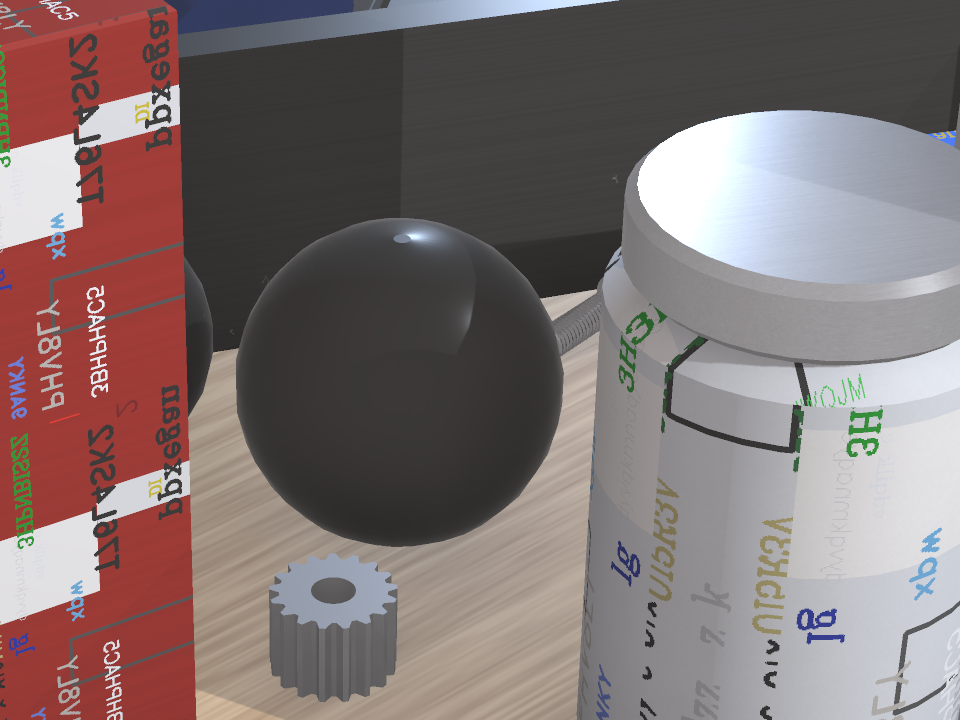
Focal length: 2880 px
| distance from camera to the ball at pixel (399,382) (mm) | 553 |
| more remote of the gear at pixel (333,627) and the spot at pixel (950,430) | gear at pixel (333,627) |
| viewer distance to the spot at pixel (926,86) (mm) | 693 |
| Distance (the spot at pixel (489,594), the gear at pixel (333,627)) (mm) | 49 |
